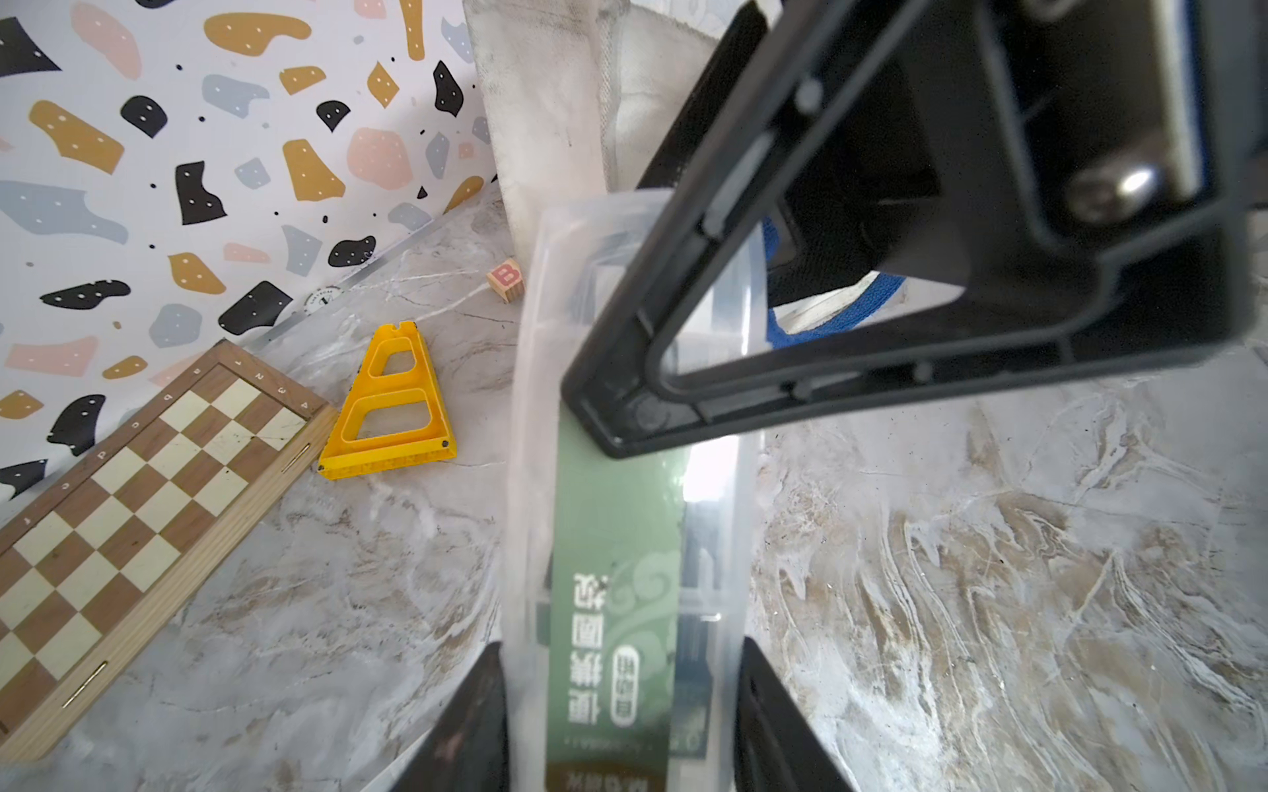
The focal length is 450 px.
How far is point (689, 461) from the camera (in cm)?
7.2
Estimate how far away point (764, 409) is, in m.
0.07
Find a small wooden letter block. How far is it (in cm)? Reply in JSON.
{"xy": [504, 278], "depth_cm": 40.6}
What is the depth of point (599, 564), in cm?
7.0
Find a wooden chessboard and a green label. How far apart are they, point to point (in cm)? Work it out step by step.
Wooden chessboard: at (121, 540), depth ≈ 28.4 cm
Green label: at (618, 499), depth ≈ 7.1 cm
Gap across the image ≈ 32.8 cm
Depth gap = 28.4 − 7.1 = 21.3 cm
Distance = √(gap across the image² + depth gap²) = √(32.8² + 21.3²) = 39.1 cm
